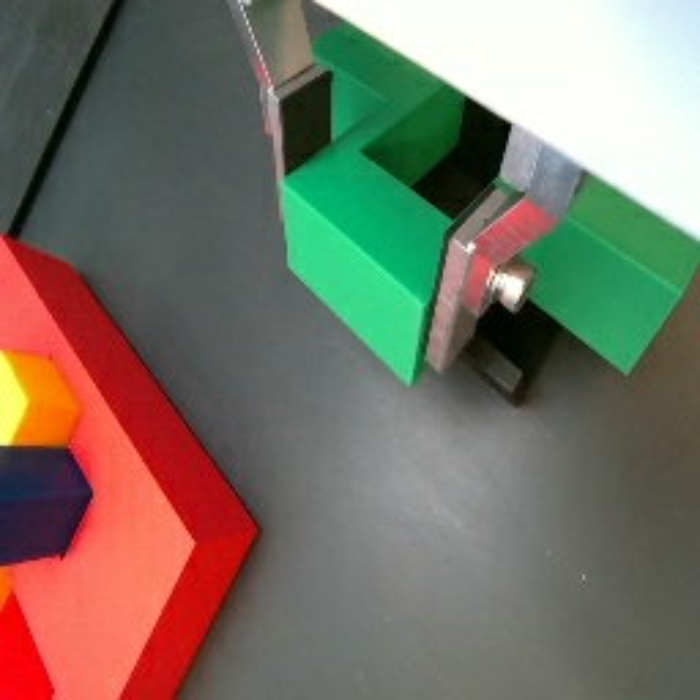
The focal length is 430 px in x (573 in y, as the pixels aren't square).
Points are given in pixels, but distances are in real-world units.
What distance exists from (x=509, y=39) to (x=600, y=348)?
0.12 m

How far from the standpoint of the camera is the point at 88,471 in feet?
0.73

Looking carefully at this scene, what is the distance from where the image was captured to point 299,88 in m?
0.14

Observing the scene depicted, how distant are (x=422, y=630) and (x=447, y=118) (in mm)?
178

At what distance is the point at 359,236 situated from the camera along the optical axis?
0.14m

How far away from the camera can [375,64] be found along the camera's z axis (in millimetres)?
194

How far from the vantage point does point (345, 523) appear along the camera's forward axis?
0.718 feet

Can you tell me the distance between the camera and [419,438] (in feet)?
0.69

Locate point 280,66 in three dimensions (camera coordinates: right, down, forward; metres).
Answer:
(-0.021, -0.072, 0.143)

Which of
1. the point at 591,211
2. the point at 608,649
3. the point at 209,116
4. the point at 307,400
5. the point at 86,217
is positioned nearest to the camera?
the point at 591,211

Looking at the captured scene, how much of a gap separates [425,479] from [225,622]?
0.425ft

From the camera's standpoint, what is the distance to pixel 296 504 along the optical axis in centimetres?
23.1

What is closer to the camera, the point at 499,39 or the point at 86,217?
the point at 499,39

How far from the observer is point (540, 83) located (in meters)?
0.07

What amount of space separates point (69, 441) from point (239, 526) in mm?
101

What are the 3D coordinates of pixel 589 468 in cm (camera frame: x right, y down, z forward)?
(10.5, 3.7, 18.0)

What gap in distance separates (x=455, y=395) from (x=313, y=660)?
0.405ft

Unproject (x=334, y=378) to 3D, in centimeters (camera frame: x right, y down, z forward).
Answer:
(-0.4, 1.0, 23.3)

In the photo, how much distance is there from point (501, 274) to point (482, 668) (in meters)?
0.14

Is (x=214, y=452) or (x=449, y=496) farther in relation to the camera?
(x=214, y=452)

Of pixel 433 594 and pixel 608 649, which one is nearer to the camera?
pixel 608 649

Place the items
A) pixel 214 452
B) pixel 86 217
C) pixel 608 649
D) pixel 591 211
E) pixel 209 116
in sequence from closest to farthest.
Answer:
1. pixel 591 211
2. pixel 608 649
3. pixel 214 452
4. pixel 209 116
5. pixel 86 217

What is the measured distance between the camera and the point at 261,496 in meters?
0.24
